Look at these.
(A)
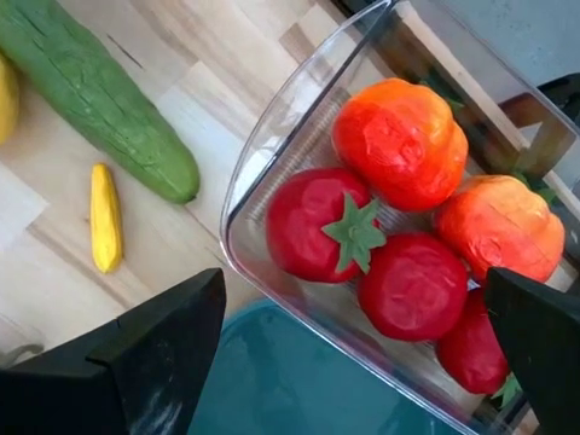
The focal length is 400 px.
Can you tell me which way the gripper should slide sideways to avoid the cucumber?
right
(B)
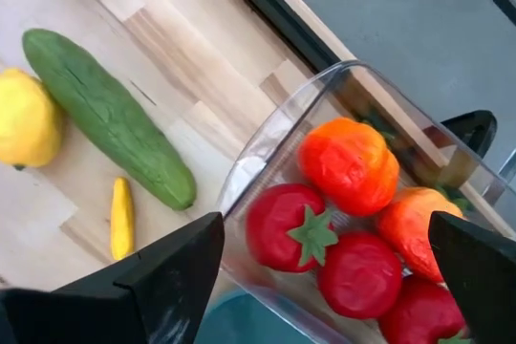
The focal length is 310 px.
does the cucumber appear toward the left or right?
left
